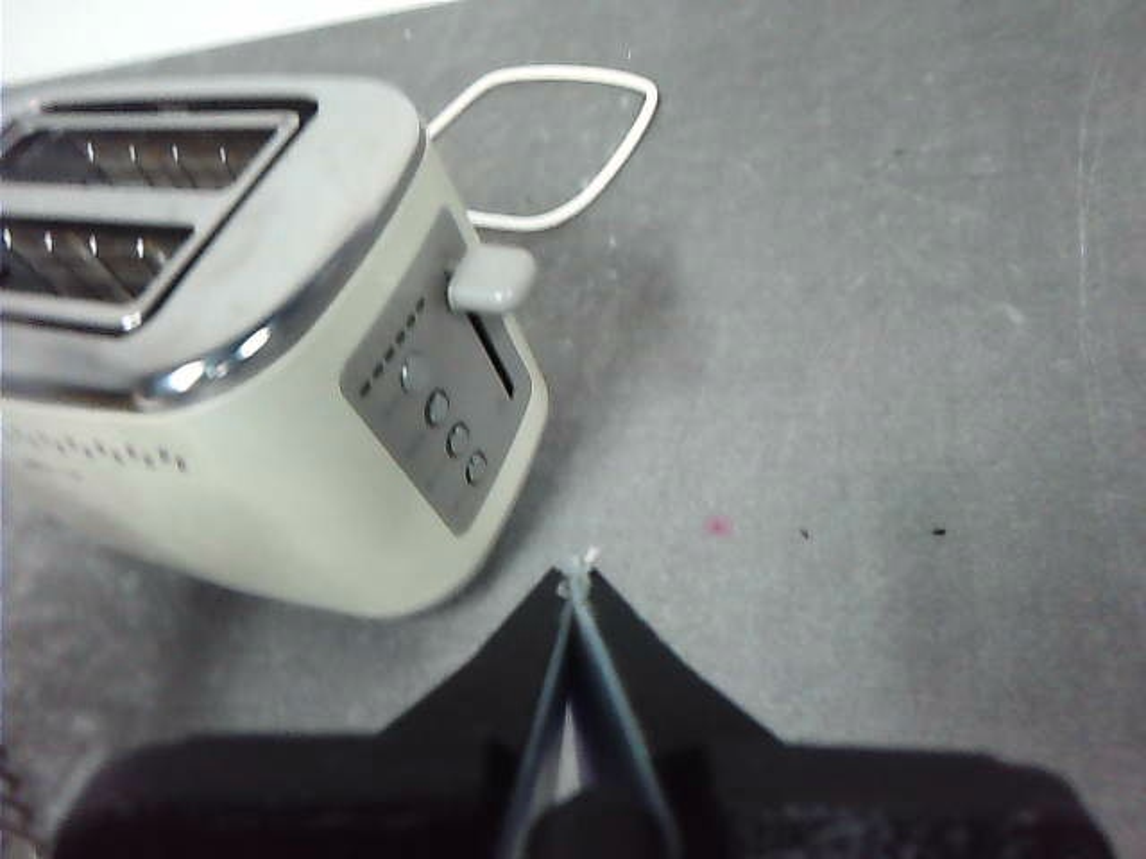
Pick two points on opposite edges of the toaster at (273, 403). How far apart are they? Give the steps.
Physical span ~ 21.2 cm
Opposite edges: (273, 79), (273, 596)
Apparent span = 596 - 79 = 517 px
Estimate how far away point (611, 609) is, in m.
0.112
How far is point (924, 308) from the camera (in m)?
0.399
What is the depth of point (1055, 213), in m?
0.412
